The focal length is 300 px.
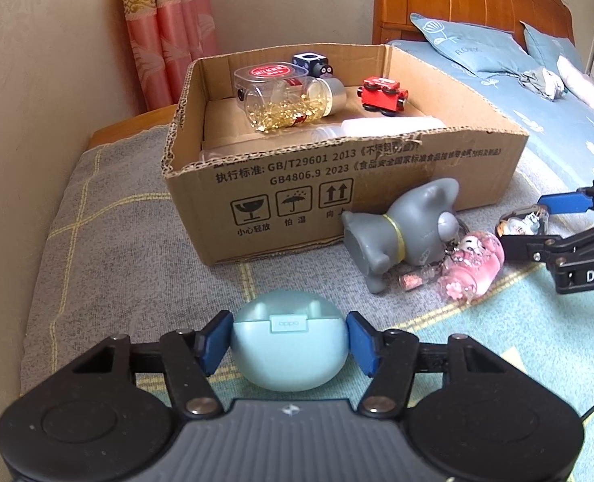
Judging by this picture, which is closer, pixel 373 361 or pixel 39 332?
pixel 373 361

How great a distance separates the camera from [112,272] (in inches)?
7.33

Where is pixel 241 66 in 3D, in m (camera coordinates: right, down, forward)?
(-0.065, -0.206, 0.308)

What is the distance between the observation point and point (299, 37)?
3.693 feet

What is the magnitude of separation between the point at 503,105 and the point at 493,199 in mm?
707

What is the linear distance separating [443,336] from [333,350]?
7.7 centimetres

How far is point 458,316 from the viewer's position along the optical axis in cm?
16.4

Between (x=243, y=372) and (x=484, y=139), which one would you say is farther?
(x=484, y=139)

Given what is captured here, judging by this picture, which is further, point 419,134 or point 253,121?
point 253,121

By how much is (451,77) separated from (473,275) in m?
0.204

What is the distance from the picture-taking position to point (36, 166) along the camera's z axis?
8.33 inches

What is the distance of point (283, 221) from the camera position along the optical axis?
0.174m

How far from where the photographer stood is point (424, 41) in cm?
103.1

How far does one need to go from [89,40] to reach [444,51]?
3.798 feet

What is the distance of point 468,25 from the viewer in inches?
37.46

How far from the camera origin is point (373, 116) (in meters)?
0.294

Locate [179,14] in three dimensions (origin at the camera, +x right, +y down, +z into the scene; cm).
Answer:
(-23.9, -47.0, 45.4)
